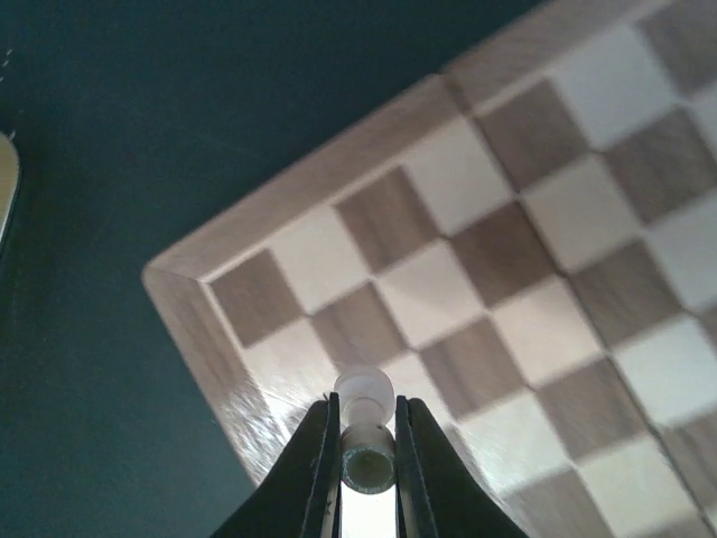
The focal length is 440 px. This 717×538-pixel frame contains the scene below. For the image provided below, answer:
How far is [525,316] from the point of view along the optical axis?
0.150 m

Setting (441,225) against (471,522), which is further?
(441,225)

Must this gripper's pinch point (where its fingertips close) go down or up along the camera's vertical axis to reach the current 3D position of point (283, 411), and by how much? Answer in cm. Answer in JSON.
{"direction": "down", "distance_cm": 2.2}

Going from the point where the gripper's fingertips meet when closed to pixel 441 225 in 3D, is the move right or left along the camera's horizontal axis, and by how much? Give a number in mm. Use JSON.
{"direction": "right", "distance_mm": 28}

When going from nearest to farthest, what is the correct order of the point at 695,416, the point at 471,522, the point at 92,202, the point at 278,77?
the point at 471,522, the point at 695,416, the point at 278,77, the point at 92,202

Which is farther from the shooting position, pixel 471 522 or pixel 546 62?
pixel 546 62

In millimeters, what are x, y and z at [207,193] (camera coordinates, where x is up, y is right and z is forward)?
(34, -65, 195)

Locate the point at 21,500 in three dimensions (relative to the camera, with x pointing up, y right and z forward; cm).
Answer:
(-12.1, -17.5, 22.8)

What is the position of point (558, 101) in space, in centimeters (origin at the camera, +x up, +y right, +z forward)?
(5.6, 6.7, 14.3)

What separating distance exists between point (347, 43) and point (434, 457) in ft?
0.547

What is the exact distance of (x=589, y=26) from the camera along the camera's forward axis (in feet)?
0.460

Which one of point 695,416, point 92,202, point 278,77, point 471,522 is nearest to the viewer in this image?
point 471,522

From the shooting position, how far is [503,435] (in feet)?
0.506

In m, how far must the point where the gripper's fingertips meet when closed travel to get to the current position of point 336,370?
0.069

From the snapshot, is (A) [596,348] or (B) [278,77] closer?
(A) [596,348]

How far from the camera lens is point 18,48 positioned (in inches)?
8.26

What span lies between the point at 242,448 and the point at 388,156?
0.416 ft

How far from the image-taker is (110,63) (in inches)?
7.90

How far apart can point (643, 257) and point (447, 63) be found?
101 millimetres

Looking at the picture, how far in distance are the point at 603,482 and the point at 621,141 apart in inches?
4.52

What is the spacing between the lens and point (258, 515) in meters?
0.053

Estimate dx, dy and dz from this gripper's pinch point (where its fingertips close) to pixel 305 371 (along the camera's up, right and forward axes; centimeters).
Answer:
(-0.5, -2.1, 7.1)

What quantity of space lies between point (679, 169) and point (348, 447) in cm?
13.5

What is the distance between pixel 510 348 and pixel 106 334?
18.4 centimetres

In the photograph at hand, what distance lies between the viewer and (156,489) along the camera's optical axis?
211 millimetres

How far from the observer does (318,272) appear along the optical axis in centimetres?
16.2

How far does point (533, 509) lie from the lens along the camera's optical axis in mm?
154
